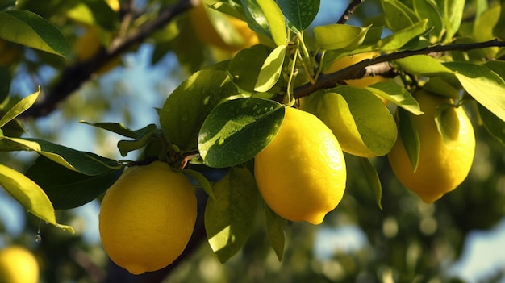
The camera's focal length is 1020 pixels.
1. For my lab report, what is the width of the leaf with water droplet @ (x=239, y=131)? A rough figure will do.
Roughly 4 cm.
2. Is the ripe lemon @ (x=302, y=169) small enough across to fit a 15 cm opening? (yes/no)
Yes.
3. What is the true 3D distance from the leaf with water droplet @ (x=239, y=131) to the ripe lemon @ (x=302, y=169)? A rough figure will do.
Roughly 5 cm.
